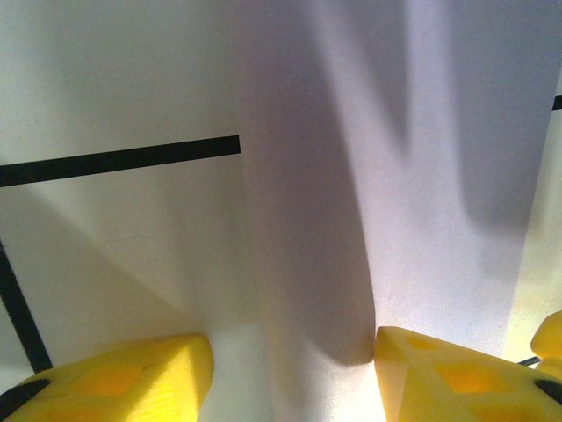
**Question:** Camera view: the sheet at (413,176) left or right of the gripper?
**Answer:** right

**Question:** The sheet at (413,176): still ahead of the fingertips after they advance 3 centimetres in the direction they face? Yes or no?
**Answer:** No.

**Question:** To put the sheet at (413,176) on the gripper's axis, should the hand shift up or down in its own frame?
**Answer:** Up.

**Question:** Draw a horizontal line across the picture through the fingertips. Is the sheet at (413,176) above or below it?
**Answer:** Above.

